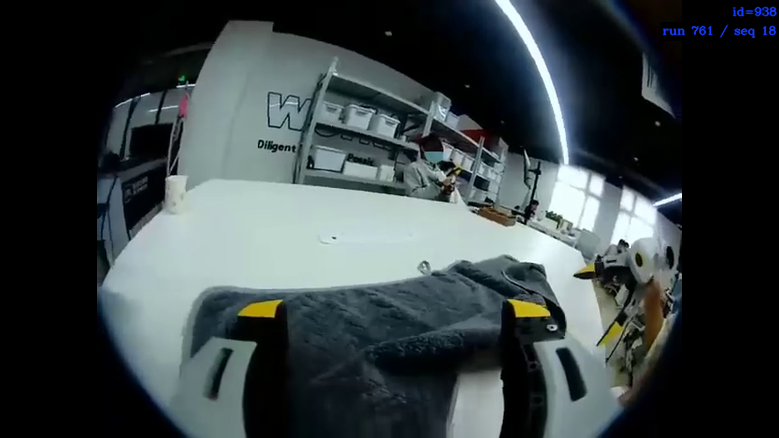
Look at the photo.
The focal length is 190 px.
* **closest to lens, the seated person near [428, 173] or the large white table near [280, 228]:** The large white table.
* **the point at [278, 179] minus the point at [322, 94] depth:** 1.9 ft.
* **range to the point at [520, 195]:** 15.6 ft.
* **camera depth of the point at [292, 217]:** 1.4 ft.
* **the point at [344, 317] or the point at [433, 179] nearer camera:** The point at [344, 317].
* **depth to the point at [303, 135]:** 6.9 ft.
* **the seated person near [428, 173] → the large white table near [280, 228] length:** 4.8 ft.
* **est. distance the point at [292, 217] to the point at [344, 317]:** 1.1 ft.
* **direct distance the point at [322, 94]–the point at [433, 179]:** 4.6 ft.
